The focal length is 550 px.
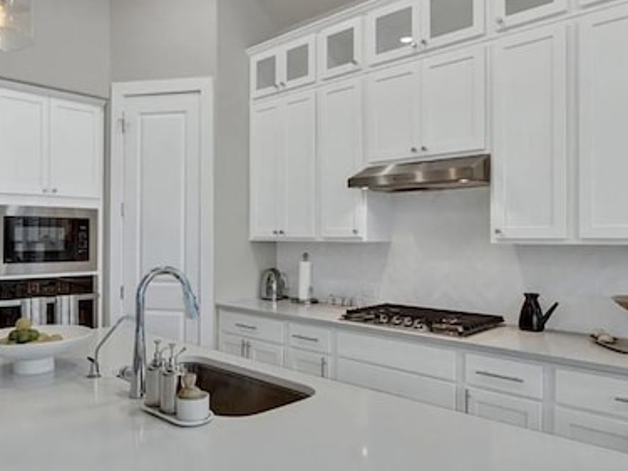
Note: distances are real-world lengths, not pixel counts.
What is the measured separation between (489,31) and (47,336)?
252cm

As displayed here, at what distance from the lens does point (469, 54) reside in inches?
116

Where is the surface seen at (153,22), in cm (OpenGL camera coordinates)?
(-120, 158, -397)

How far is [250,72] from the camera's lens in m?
4.13

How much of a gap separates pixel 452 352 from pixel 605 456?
4.57ft

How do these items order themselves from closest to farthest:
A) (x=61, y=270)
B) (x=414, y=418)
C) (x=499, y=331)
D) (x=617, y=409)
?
(x=414, y=418) → (x=617, y=409) → (x=499, y=331) → (x=61, y=270)

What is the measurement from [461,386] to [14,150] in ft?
10.2

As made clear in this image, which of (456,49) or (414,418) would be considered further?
(456,49)

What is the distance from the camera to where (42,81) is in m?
3.65

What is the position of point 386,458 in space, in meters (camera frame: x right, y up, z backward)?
(0.16, -0.50, -1.26)

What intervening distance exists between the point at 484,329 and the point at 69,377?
2.01m

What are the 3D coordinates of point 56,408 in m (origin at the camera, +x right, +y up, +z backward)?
(-0.74, -0.49, -1.52)

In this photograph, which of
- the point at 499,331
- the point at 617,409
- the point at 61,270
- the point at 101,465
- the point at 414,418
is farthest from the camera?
the point at 61,270

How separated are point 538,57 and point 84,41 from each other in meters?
3.07

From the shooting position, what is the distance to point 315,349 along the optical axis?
3299 millimetres

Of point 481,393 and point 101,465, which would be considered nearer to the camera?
point 101,465

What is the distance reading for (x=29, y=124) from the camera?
363 cm

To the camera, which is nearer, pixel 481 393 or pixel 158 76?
pixel 481 393

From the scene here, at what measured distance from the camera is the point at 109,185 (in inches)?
158

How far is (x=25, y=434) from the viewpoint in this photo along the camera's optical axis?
132cm

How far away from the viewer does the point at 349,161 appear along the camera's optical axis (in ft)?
11.5

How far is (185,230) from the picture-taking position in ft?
12.8

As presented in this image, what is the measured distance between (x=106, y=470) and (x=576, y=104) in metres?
2.45
